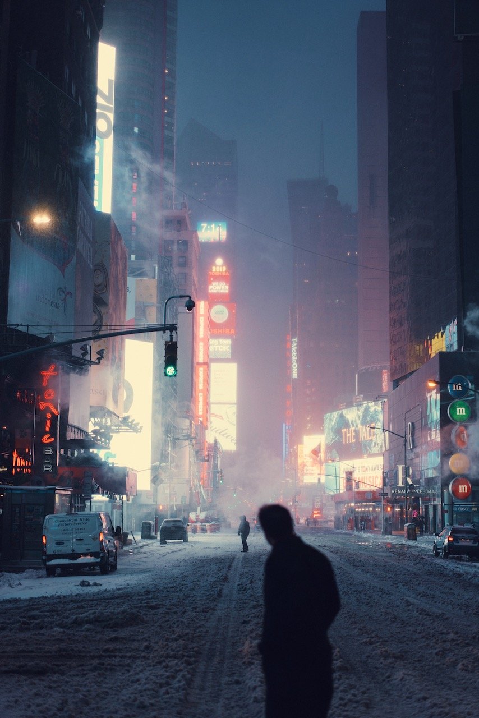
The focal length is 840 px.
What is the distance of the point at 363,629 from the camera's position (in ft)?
46.5

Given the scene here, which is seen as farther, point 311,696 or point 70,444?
point 70,444

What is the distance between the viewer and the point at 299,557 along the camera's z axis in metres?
5.39

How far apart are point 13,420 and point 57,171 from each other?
17507mm

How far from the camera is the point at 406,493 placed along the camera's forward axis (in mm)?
70438

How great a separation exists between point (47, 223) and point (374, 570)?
32734 millimetres

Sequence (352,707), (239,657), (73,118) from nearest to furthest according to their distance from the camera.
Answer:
(352,707)
(239,657)
(73,118)

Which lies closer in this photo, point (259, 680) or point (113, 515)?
point (259, 680)

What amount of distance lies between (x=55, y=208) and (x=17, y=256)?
26.0ft

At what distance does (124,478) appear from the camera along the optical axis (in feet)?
191

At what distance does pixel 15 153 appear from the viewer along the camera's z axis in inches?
1970

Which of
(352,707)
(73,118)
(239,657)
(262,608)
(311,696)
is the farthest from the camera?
(73,118)

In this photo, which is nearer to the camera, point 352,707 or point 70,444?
point 352,707

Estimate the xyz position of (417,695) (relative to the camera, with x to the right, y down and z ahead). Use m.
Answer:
(1.95, 3.69, 9.17)

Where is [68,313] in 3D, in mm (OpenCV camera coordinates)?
(-11240, -2971, 55062)

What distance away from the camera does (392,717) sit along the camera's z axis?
324 inches

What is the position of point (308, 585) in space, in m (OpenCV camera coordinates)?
(0.44, 1.45, 5.34)

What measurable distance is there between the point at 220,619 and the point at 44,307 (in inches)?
1506

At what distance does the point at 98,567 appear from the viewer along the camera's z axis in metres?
31.3

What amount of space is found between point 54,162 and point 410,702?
50997 mm

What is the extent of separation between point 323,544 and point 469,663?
129 ft

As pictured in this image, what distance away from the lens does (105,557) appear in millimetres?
27922

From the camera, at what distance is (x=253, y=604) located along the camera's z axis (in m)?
17.8
